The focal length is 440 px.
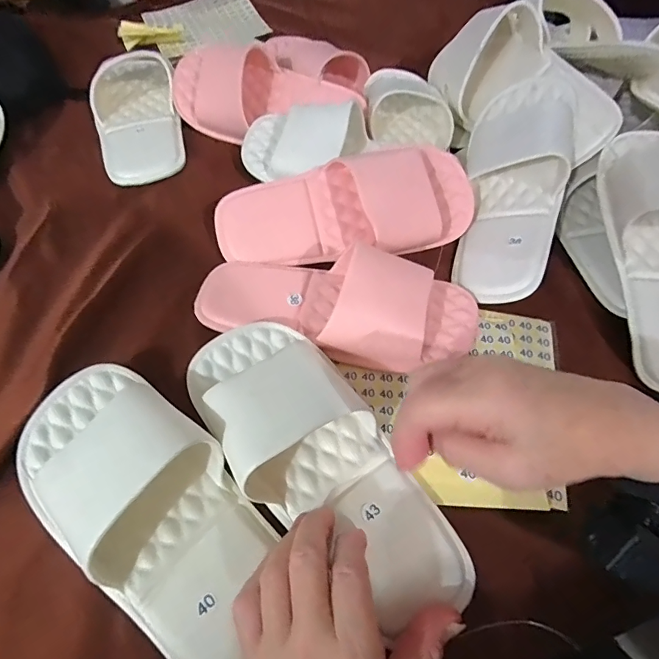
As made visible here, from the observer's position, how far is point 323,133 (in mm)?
436

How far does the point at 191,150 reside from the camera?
50.6 centimetres

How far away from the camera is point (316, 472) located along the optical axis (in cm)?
29.1

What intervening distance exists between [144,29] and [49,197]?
1.160 feet

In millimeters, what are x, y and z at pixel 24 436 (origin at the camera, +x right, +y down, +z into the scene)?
(-203, 72, 292)

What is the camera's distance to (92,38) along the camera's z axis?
0.661 metres

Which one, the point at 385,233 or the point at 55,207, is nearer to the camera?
the point at 385,233

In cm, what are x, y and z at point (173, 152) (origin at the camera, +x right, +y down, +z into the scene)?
(-17.2, -19.5, 48.4)

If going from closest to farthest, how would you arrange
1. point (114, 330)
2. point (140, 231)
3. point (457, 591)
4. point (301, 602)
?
point (301, 602)
point (457, 591)
point (114, 330)
point (140, 231)

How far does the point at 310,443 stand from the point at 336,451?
1.9 centimetres

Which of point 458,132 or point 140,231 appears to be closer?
point 140,231

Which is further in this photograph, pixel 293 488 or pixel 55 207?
pixel 55 207

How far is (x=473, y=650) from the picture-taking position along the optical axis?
25.2 centimetres

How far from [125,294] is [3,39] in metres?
0.436

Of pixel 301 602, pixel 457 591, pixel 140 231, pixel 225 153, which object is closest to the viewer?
pixel 301 602

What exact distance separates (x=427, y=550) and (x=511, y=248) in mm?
257

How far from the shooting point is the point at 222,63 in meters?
0.471

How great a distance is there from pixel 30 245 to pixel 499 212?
0.447 m

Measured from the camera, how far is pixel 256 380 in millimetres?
297

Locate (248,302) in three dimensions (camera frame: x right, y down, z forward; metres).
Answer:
(-0.068, -0.023, 0.372)

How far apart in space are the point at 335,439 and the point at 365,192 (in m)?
0.206

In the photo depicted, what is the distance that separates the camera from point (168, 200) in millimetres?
446

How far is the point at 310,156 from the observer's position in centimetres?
44.2
